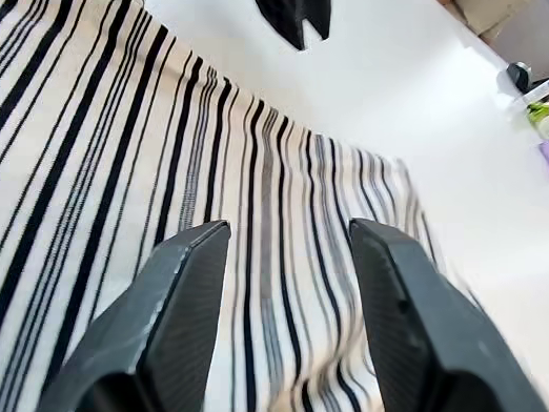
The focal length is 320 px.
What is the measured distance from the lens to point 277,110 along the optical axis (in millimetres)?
224

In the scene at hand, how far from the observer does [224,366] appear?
12.7 cm

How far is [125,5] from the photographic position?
0.187 metres

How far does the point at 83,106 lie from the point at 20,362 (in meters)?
0.106

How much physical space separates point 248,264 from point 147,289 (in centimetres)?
9.2

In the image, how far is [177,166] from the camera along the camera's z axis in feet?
0.532

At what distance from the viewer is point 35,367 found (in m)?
0.101

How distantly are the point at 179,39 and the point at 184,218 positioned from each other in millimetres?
123

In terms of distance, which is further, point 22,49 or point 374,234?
point 22,49

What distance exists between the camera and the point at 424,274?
2.54 inches

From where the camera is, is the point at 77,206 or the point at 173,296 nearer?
the point at 173,296

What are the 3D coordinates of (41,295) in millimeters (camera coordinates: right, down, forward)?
(-77, 30, 110)

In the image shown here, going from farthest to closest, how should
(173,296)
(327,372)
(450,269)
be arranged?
(450,269)
(327,372)
(173,296)

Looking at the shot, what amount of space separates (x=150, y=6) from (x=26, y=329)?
0.623 feet

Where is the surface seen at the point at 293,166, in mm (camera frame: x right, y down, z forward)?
(13, -26, 208)

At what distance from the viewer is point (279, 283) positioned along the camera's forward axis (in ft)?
0.524

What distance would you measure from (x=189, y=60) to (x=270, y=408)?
19.1 centimetres

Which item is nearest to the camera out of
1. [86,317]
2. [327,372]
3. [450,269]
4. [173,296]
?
[173,296]

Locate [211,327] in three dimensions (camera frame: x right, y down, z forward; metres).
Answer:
(-0.016, 0.032, 0.085)

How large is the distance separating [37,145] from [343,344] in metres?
0.160

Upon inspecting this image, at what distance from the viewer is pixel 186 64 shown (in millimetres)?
197

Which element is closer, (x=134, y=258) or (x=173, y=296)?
(x=173, y=296)

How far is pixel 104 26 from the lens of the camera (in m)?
0.176
